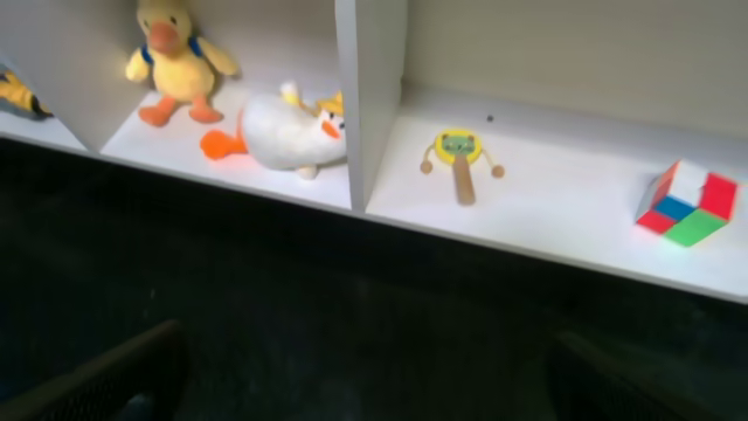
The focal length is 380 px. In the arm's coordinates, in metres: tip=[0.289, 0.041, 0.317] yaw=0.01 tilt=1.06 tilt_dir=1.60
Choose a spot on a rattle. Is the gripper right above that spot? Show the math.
Rattle: at (463, 158)
Spot straight below the gripper: (378, 420)
Error right in the picture ~ 0.086 m
Error up in the picture ~ 0.244 m
Picture right, in the arm's axes = (cos(yaw), sin(yaw)) = (cos(0.01), sin(0.01)) = (1.000, 0.010)
Picture up, in the arm's axes = (-sin(yaw), cos(yaw)) = (-0.010, 1.000)
Move = error right * picture right + error up * picture up = 0.086 * (1.000, 0.010) + 0.244 * (-0.010, 1.000) = (0.084, 0.245) m
Goal = tip + move = (0.289, 0.041) + (0.084, 0.245) = (0.373, 0.286) m
Distance to move = sqrt(0.084**2 + 0.245**2) = 0.259 m
Lined up (within 0.02 m)? 0.259 >= 0.02, so no
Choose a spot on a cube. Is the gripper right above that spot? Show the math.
Cube: at (686, 201)
Spot straight below the gripper: (378, 420)
Error right in the picture ~ 0.264 m
Error up in the picture ~ 0.163 m
Picture right, in the arm's axes = (cos(yaw), sin(yaw)) = (cos(0.01), sin(0.01)) = (1.000, 0.010)
Picture up, in the arm's axes = (-sin(yaw), cos(yaw)) = (-0.010, 1.000)
Move = error right * picture right + error up * picture up = 0.264 * (1.000, 0.010) + 0.163 * (-0.010, 1.000) = (0.262, 0.166) m
Goal = tip + move = (0.289, 0.041) + (0.262, 0.166) = (0.551, 0.207) m
Distance to move = sqrt(0.262**2 + 0.166**2) = 0.310 m
Lined up (within 0.02 m)? 0.310 >= 0.02, so no
